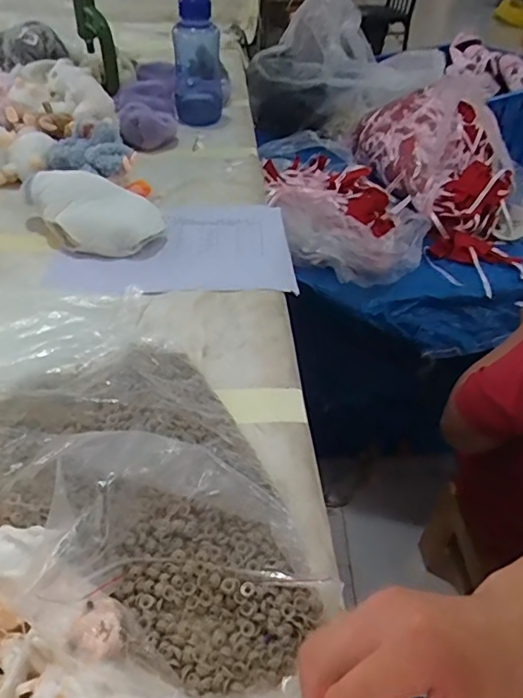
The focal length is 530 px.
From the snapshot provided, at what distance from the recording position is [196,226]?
73.0 centimetres

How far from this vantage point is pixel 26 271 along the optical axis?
636 millimetres

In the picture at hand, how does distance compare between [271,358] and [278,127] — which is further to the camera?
[278,127]

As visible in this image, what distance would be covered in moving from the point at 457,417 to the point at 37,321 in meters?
0.529

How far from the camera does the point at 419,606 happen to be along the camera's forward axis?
0.258 m

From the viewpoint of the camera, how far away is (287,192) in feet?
3.393

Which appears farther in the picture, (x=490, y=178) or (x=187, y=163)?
(x=490, y=178)

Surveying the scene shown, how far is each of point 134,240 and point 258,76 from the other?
87.1cm

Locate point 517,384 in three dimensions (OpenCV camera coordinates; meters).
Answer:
(0.306, 0.043, 0.629)

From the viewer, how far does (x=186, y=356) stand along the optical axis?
1.703ft

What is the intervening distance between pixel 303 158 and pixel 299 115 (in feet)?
0.551

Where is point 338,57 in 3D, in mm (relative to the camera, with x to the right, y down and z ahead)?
(187, -706, 1274)

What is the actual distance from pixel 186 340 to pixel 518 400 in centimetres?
40.0

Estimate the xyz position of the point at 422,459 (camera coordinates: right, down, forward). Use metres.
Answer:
(0.376, 0.257, 1.227)

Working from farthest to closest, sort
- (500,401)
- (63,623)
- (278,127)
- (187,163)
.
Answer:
(278,127)
(187,163)
(500,401)
(63,623)

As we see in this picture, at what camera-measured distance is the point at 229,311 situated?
0.590 m

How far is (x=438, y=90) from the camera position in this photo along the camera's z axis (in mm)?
1156

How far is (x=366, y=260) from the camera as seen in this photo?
90.3 centimetres

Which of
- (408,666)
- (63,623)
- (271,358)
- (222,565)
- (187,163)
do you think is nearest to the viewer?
(408,666)

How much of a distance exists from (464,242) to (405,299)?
239 millimetres

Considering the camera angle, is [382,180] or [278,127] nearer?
[382,180]

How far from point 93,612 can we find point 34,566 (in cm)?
4.4

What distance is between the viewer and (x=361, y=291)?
3.048ft
